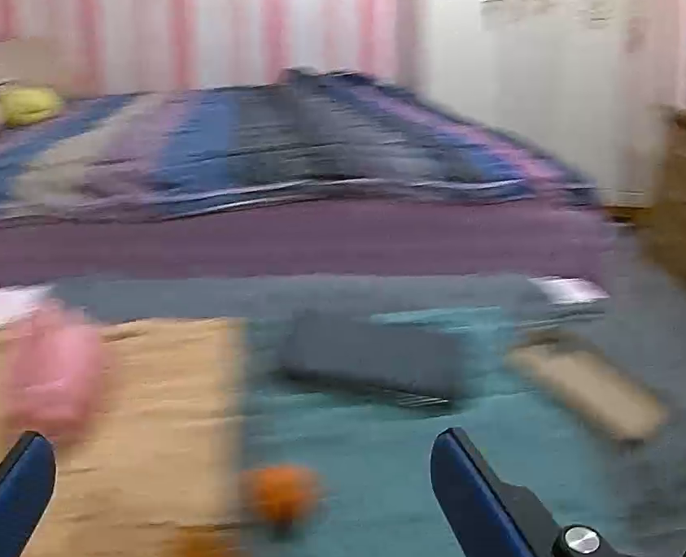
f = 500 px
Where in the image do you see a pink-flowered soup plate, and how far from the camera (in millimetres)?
Not visible.
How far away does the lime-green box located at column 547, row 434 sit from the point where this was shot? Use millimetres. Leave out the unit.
Not in view.
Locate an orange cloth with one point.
column 110, row 515
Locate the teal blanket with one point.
column 404, row 556
